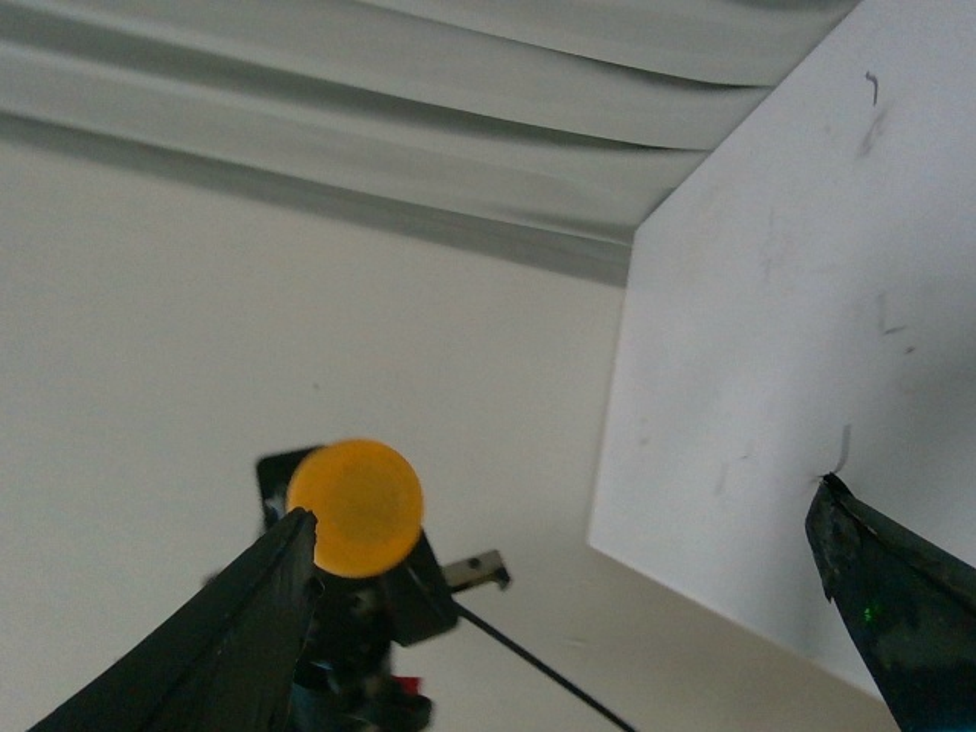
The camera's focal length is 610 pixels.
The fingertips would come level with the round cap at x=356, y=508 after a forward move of 6 cm.
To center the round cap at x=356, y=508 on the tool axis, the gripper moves 5 cm to the left and 6 cm down.
